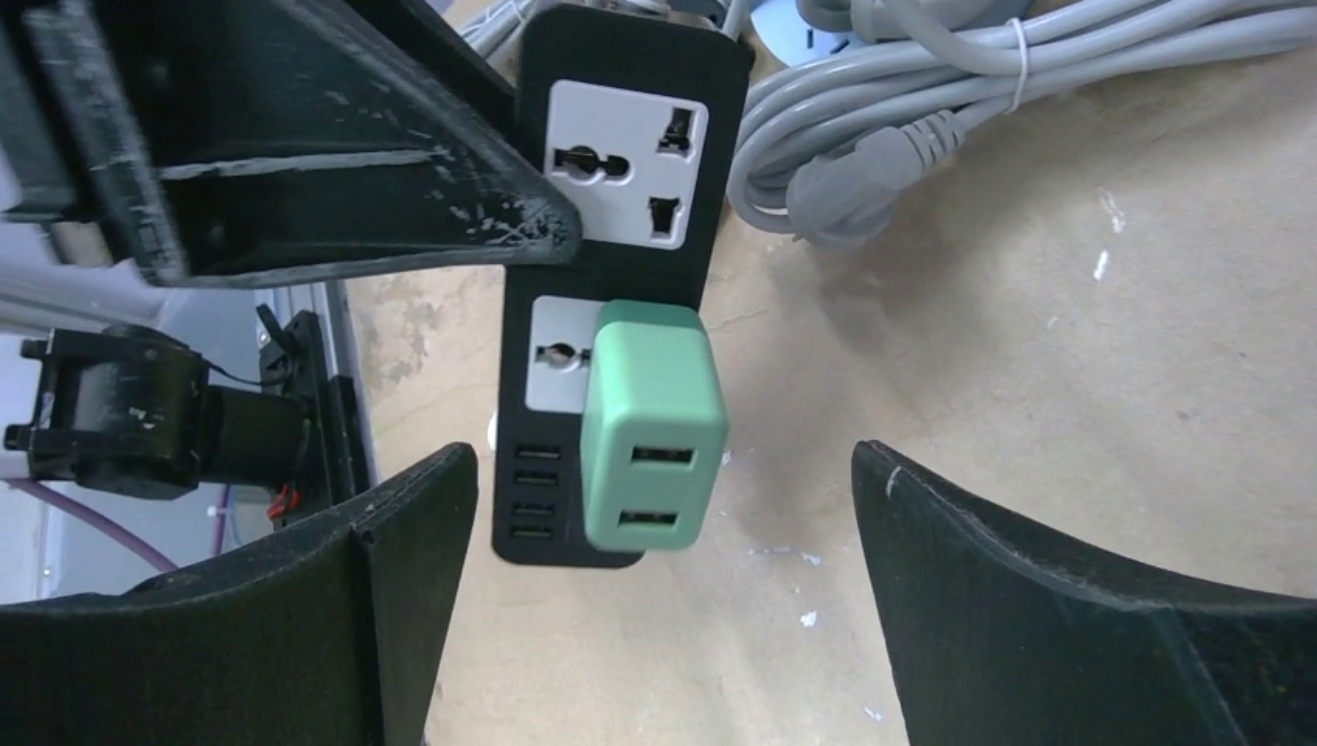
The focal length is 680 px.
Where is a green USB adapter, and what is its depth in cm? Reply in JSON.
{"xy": [656, 411], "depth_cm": 12.8}
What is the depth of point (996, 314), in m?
0.23
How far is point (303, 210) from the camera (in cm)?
13.8
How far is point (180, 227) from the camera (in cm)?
12.6
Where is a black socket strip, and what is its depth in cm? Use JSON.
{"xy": [587, 45], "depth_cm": 13.3}
